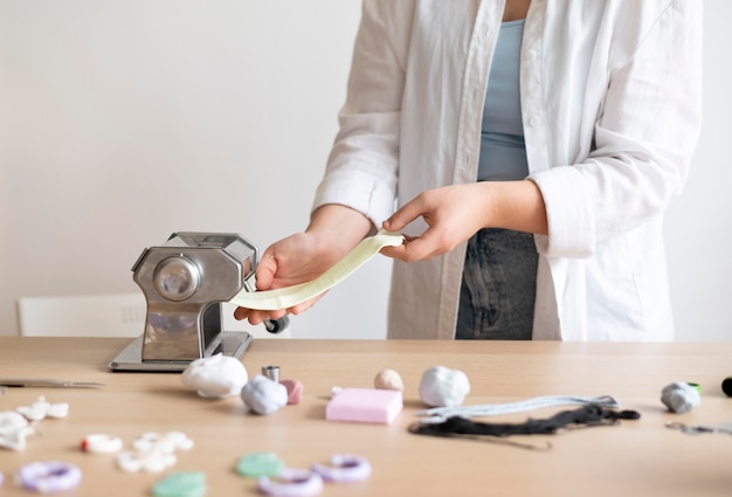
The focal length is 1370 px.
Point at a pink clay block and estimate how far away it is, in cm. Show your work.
Position in the image: (364, 406)
Edges: (325, 407), (402, 404)
Span in pixels = √((402 − 325)² + (407 − 404)²) = 77 px
Real span ≈ 7.5 cm
Depth = focal length × real span / span in pixels = 1370 × 7.5 / 77 = 133.4 cm
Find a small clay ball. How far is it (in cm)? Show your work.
Position in the image: (443, 387)
Edges: (420, 387), (469, 386)
Span in pixels = √((469 − 420)² + (387 − 386)²) = 49 px
Real span ≈ 4.9 cm
Depth = focal length × real span / span in pixels = 1370 × 4.9 / 49 = 137.0 cm
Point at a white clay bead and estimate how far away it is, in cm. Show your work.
Position in the image: (215, 375)
Edges: (181, 377), (248, 375)
Span in pixels = √((248 − 181)² + (377 − 375)²) = 67 px
Real span ≈ 6.8 cm
Depth = focal length × real span / span in pixels = 1370 × 6.8 / 67 = 139.0 cm
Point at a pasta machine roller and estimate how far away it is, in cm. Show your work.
Position in the image: (190, 299)
Edges: (147, 370), (232, 234)
Span in pixels = √((232 − 147)² + (370 − 234)²) = 160 px
Real span ≈ 17.9 cm
Depth = focal length × real span / span in pixels = 1370 × 17.9 / 160 = 153.3 cm
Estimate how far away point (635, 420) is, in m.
1.338
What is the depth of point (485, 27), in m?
1.859
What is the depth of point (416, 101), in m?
1.940
